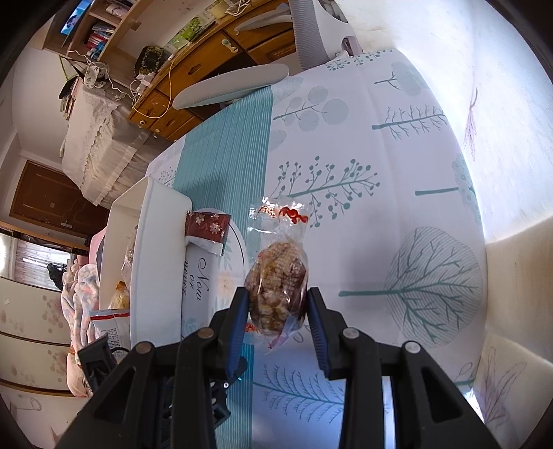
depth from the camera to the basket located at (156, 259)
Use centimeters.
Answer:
24.6cm.
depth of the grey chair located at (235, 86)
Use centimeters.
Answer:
28.1cm.
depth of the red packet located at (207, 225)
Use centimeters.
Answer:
26.7cm.
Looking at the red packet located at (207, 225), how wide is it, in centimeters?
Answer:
4.9cm.
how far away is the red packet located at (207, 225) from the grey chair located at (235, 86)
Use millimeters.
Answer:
236mm.
